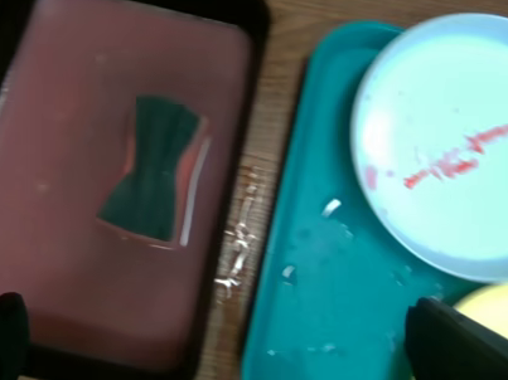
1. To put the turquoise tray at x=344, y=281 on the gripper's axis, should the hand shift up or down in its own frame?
Down
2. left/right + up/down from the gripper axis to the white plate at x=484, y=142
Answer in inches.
Right by 7.7 inches, then down by 1.5 inches
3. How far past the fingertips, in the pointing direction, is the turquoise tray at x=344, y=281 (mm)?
~148 millimeters
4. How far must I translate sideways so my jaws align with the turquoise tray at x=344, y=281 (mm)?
Right by 88 millimeters
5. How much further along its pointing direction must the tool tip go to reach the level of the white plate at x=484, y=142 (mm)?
~205 millimeters
